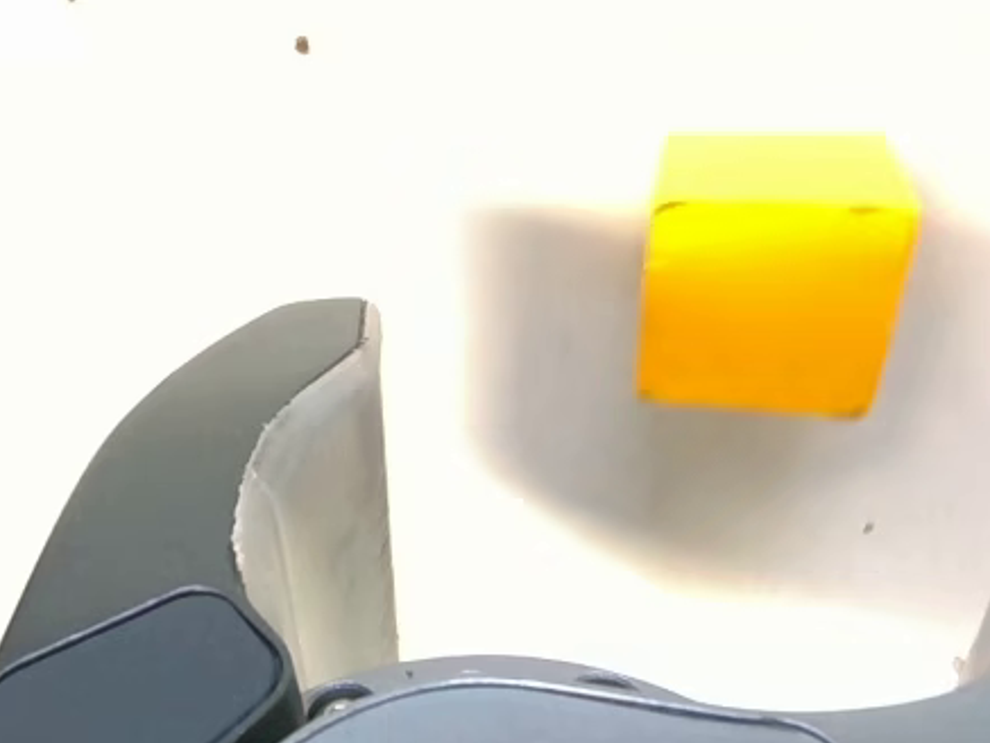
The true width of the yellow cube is 4.2 centimeters.
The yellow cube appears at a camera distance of 14.7 centimeters.
